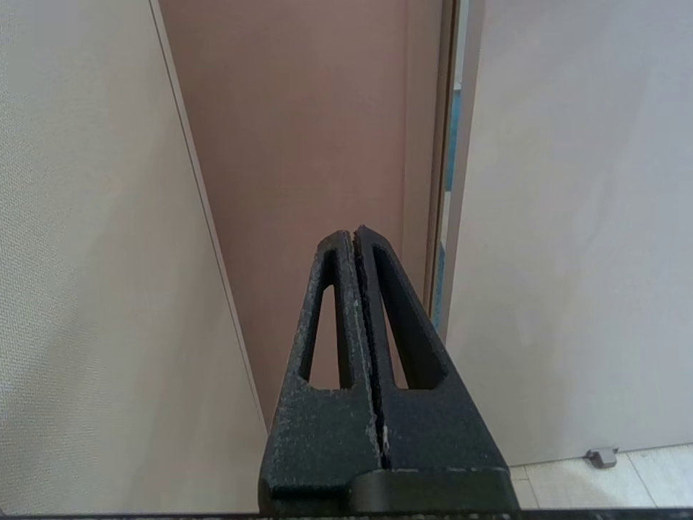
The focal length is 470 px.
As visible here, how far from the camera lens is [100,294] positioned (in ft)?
1.032

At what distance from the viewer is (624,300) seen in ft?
2.175

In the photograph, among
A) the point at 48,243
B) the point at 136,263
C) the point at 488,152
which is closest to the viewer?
the point at 48,243

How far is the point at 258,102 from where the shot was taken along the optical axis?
1.927ft

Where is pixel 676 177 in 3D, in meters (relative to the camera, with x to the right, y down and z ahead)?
(0.370, -0.093, 0.556)

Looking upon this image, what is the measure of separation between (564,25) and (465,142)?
13.8cm

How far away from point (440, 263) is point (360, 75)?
10.45 inches

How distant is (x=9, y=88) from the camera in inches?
9.48

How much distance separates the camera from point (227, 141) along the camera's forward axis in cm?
61.3

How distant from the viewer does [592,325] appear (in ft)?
2.258

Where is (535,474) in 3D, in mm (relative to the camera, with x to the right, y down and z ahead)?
(342, 392, 873)

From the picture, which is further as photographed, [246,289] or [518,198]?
[246,289]

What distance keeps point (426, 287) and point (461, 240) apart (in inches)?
4.65

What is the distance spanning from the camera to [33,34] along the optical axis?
0.873 feet

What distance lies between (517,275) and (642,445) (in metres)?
0.508

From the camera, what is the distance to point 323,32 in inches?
21.56

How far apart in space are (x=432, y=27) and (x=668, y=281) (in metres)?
0.449

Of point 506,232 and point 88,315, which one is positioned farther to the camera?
point 506,232

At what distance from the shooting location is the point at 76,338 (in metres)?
0.282

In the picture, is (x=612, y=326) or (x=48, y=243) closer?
(x=48, y=243)

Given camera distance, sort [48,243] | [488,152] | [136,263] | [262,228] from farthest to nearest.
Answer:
1. [262,228]
2. [488,152]
3. [136,263]
4. [48,243]

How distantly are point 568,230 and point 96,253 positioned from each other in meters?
0.521

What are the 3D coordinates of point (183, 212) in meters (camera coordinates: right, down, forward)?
(-0.173, -0.050, 0.487)
